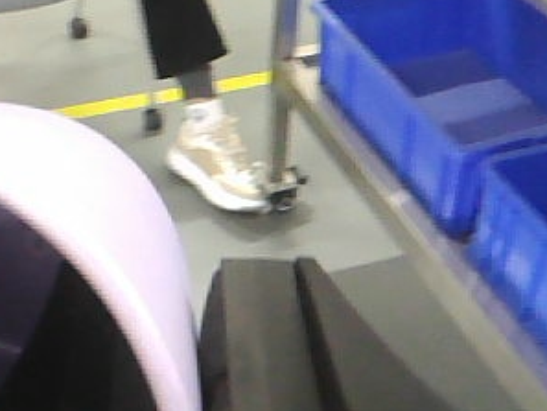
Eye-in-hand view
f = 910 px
At what distance from the camera does the point at (x=63, y=30) appear in m?
approx. 2.5 m
How far away from the viewer does the point at (x=266, y=194) sit in m?
approx. 1.9 m
In this picture, how far from the camera is the point at (x=192, y=341) in m?
approx. 0.1 m
Work out how far the point at (x=356, y=255) is from the camera's viewpoint. (Unit: m)
approx. 1.9 m
How far does the camera sit from the point at (x=94, y=293) in m?
approx. 0.1 m
Distance from the point at (x=94, y=293) to the point at (x=341, y=129) in m?
approx. 1.4 m
